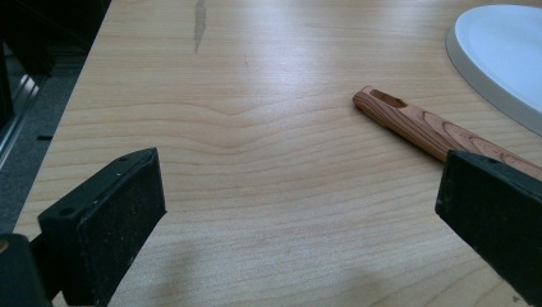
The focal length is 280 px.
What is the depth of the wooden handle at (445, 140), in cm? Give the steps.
True size ≈ 2.0 cm
Edge pixels: (437, 159), (453, 125)
Size in the image = √((453 − 437)² + (159 − 125)²) = 38 px
Depth = focal length × true size ÷ size in the image = 280 × 2.0 ÷ 38 = 14.7 cm
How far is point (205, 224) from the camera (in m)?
0.116
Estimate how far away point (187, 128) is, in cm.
14.9
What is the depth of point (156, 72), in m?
0.177
